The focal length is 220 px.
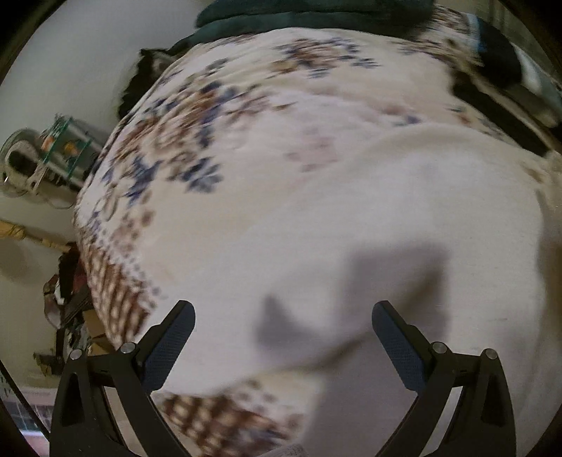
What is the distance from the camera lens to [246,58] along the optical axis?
292 millimetres

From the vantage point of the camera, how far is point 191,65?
0.373 m

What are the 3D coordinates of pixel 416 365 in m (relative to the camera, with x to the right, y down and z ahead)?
(0.054, 0.051, 0.062)

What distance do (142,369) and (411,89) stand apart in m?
0.345

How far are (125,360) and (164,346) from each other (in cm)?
2.3

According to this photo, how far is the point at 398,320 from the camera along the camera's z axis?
8.8cm

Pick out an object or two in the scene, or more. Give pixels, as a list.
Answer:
- white garment [403, 218]
- floral bedspread [197, 148]
- dark green cloth [281, 17]

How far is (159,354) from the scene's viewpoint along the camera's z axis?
0.072 metres

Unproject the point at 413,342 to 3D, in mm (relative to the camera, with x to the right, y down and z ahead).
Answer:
(56, 45, 71)

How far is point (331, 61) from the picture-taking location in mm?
231

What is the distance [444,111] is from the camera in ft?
0.532

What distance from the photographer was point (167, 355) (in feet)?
0.256

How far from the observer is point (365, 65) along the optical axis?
0.211m
